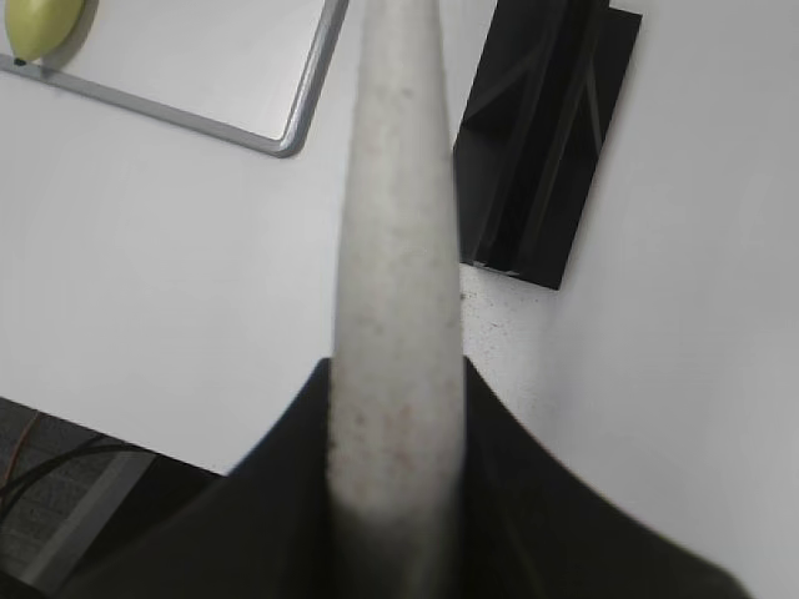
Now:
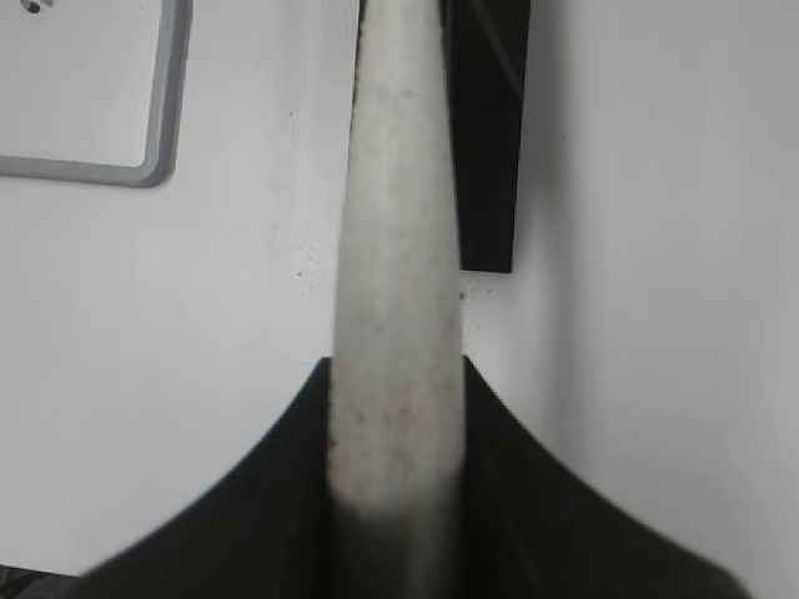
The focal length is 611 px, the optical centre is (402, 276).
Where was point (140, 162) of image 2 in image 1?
[279, 137]
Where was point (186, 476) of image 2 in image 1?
[265, 392]
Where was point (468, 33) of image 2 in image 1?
[579, 114]
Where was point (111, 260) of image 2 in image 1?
[239, 210]
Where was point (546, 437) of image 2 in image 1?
[556, 424]
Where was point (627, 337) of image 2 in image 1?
[638, 361]
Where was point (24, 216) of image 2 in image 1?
[174, 159]
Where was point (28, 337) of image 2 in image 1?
[159, 257]
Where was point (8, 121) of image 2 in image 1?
[176, 78]
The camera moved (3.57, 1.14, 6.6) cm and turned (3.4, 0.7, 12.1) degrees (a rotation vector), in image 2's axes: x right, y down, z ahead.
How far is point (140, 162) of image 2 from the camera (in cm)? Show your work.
Same point in image 1: (279, 137)
Lens distortion: small
Without the rotation = (279, 137) rotated by (-3.4, -0.7, -12.1) degrees = (250, 203)
Parallax in x = 250 - 140 = 110 px
Pixels from centre = 250 - 402 = -152 px
Depth = (focal length * move right - pixels from centre * move ahead) / parallax = (611 * 3.57 - (-152) * 6.6) / 110 = (2181.27 - (-1003.2)) / 110 = 3184.47 / 110 = 28.9 cm
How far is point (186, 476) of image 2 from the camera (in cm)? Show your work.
Same point in image 1: (265, 392)
Lens distortion: small
Without the rotation = (265, 392) rotated by (-3.4, -0.7, -12.1) degrees = (287, 458)
Parallax in x = 287 - 186 = 101 px
Pixels from centre = 287 - 402 = -115 px
Depth = (focal length * move right - pixels from centre * move ahead) / parallax = (611 * 3.57 - (-115) * 6.6) / 101 = (2181.27 - (-759)) / 101 = 2940.27 / 101 = 29.1 cm
